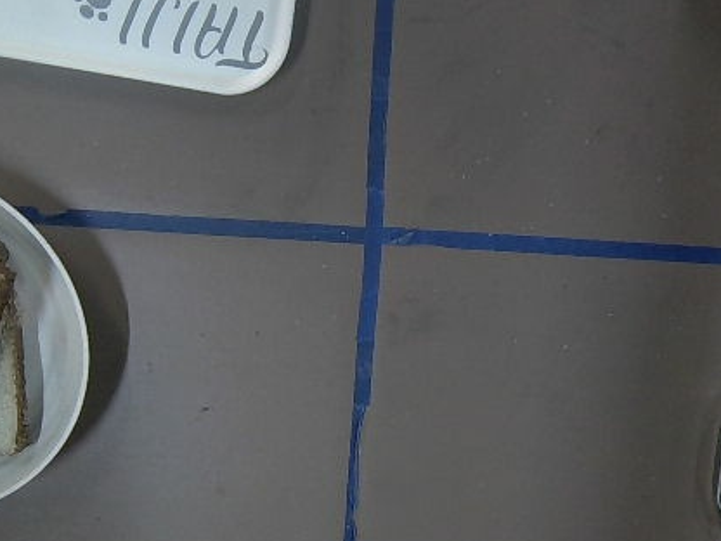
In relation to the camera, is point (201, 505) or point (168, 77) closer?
point (168, 77)

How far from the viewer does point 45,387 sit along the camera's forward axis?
471 millimetres

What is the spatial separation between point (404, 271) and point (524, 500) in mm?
159

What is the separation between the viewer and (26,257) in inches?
18.17

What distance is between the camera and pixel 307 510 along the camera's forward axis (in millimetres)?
484

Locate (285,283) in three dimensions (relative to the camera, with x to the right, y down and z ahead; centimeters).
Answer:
(-4.3, 0.8, 46.6)

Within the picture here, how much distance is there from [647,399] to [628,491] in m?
0.06

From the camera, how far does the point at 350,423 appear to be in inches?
18.76

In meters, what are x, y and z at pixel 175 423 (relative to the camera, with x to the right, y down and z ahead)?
(-0.110, 0.091, 0.478)

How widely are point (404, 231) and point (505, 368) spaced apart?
101 mm

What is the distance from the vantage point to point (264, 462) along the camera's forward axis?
1.575 feet

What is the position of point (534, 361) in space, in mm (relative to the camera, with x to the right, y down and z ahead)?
(103, 54, 471)

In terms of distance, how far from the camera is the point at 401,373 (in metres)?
0.47

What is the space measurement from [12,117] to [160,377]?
0.17m

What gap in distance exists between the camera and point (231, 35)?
0.45 meters

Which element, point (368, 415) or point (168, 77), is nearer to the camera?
point (168, 77)

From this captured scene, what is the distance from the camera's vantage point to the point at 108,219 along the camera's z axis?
1.518 ft

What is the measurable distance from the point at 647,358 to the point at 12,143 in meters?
0.38

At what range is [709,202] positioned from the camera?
45.8 cm

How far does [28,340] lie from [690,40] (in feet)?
1.34
